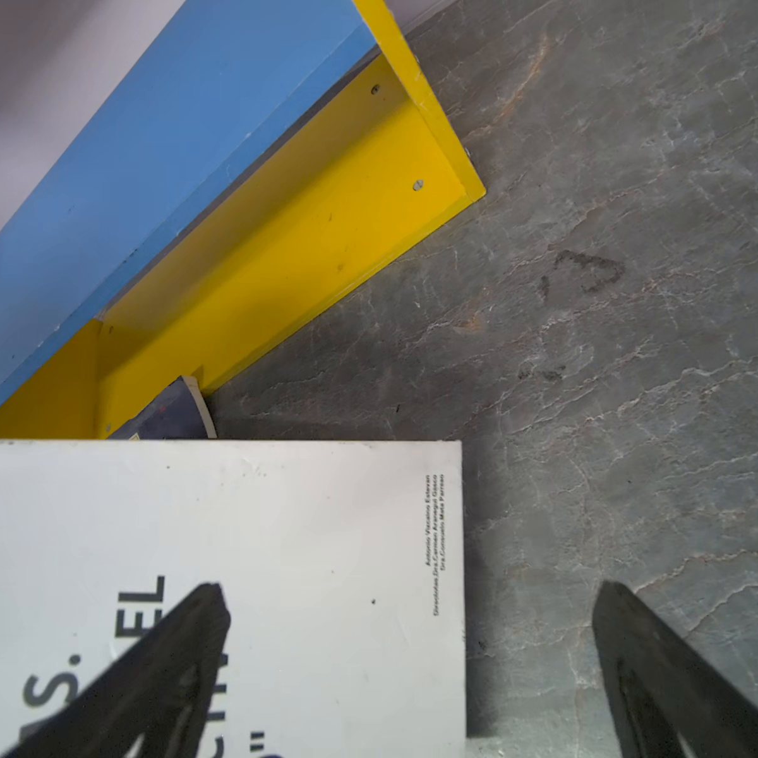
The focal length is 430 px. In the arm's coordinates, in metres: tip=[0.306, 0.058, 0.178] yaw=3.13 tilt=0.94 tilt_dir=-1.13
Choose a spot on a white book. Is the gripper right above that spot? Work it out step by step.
White book: pixel (124, 525)
Where the gripper would land: (559, 561)
Error right in the image ≈ -0.120 m
Error up in the image ≈ 0.017 m
Image right, in the arm's axes = (cos(yaw), sin(yaw)) = (cos(3.13), sin(3.13)) = (-1.000, 0.012)
Image up, in the arm's axes = (-sin(yaw), cos(yaw)) = (-0.012, -1.000)
Move = error right * image right + error up * image up = -0.120 * (-1.000, 0.012) + 0.017 * (-0.012, -1.000) = (0.120, -0.018) m
Goal = tip + move = (0.306, 0.058) + (0.120, -0.018) = (0.426, 0.040) m
Length of the move = sqrt(0.120^2 + (-0.018)^2) = 0.121 m
Lined up (within 0.02 m)? 0.121 >= 0.02, so no
